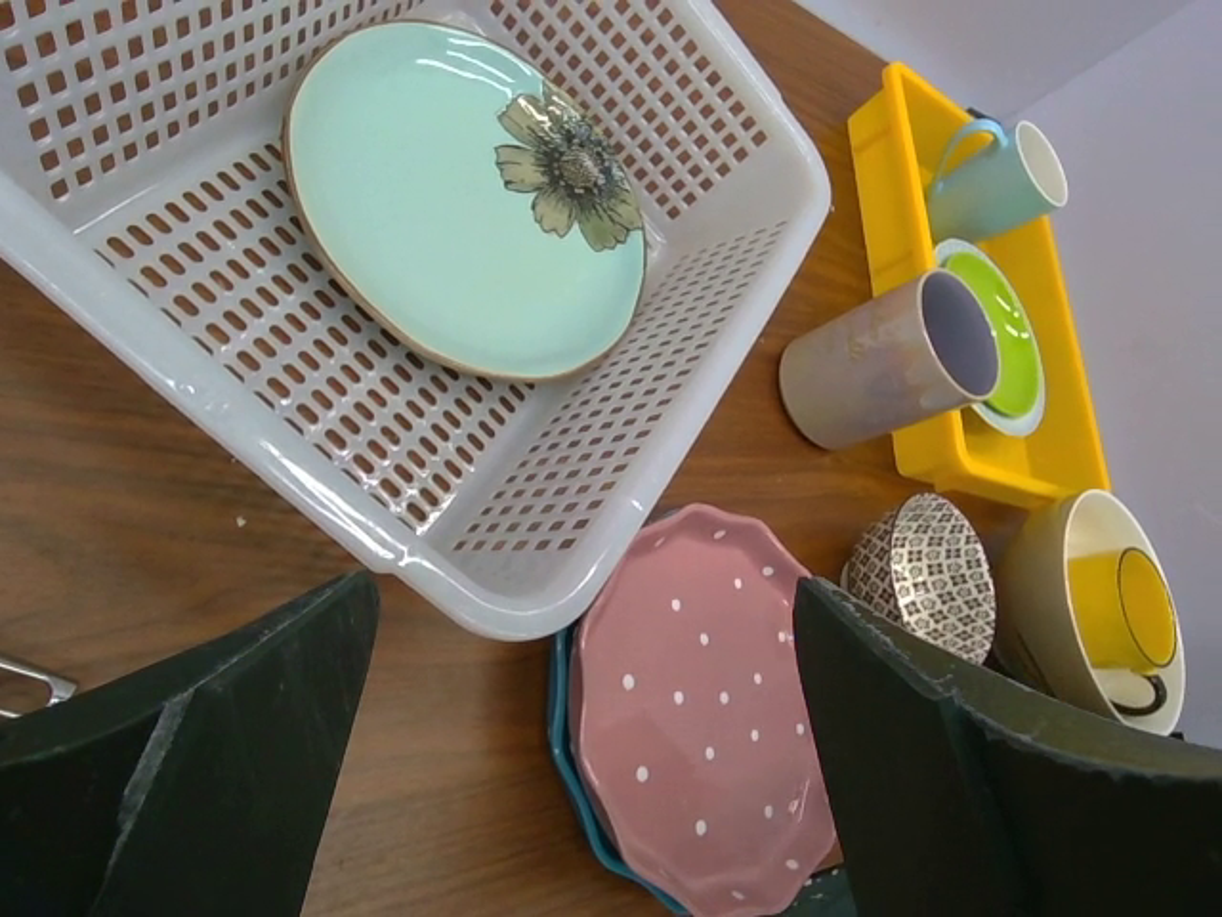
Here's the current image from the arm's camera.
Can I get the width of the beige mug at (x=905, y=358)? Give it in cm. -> 8.0cm
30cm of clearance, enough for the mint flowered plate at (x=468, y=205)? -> yes
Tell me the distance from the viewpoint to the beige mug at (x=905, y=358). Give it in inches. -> 17.1in
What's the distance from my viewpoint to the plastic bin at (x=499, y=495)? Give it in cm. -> 34.3cm
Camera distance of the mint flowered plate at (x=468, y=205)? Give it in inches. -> 15.4in
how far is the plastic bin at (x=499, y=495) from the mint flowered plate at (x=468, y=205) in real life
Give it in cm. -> 16.0cm
